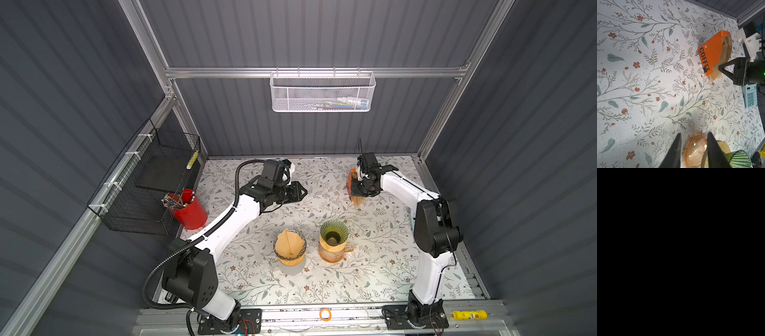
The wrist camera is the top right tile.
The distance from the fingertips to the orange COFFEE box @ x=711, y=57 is 29 centimeters.
